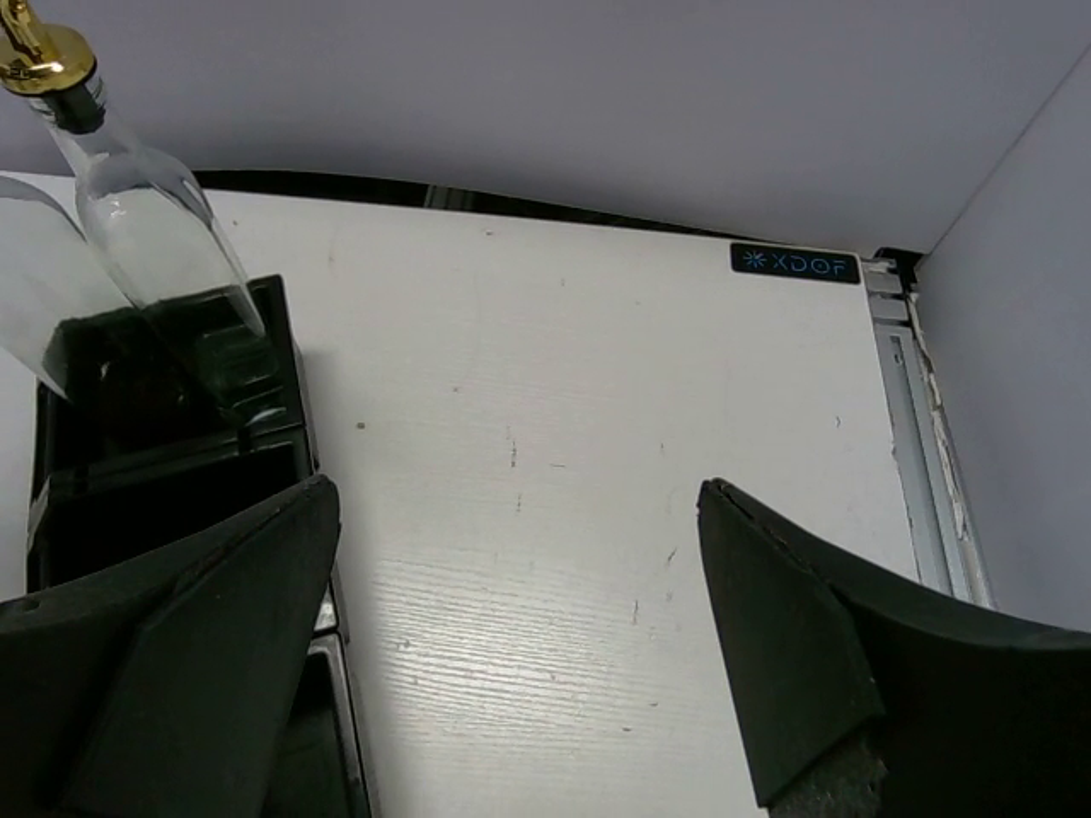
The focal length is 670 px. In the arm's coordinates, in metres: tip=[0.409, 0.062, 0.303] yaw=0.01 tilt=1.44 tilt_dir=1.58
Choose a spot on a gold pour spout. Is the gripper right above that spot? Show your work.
Gold pour spout: pixel (43, 58)
Going straight down, the gripper lands at: (523, 701)
Offset right in the image ≈ -0.186 m
Offset up in the image ≈ 0.184 m
Image right, in the arm's axes = (cos(yaw), sin(yaw)) = (cos(0.01), sin(0.01)) = (1.000, 0.010)
Image up, in the arm's axes = (-sin(yaw), cos(yaw)) = (-0.010, 1.000)
Move = offset right × image right + offset up × image up = -0.186 × (1.000, 0.010) + 0.184 × (-0.010, 1.000) = (-0.188, 0.182) m
Target = tip + move = (0.409, 0.062) + (-0.188, 0.182) = (0.221, 0.244) m
Distance to move = √((-0.188)² + 0.182²) = 0.262 m
Lined up (within 0.02 m)? 0.262 ≥ 0.02, so no
